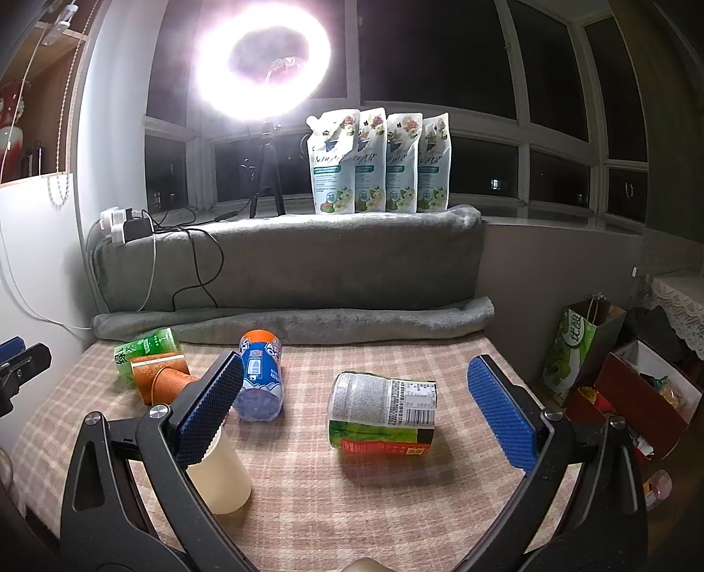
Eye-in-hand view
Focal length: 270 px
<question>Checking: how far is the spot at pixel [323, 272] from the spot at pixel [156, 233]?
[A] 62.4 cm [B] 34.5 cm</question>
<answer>B</answer>
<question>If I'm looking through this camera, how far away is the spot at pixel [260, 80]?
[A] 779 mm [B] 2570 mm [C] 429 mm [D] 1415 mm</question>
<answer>C</answer>
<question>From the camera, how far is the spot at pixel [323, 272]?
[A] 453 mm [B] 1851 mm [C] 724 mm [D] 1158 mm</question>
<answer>A</answer>
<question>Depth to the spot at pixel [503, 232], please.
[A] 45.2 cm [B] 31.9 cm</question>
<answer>A</answer>
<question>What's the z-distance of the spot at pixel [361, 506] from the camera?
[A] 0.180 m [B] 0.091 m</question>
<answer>A</answer>
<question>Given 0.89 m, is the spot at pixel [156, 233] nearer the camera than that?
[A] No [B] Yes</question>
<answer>B</answer>
